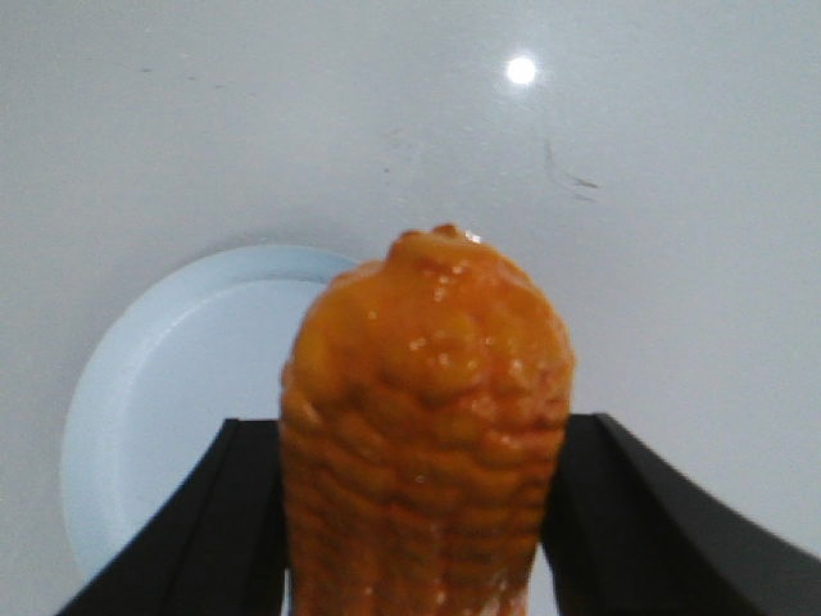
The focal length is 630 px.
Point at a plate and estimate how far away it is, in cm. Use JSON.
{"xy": [155, 386], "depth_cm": 28.9}
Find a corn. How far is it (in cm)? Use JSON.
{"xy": [430, 348], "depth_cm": 8.7}
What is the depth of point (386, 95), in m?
0.301
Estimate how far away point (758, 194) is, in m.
0.278
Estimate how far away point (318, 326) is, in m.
0.092
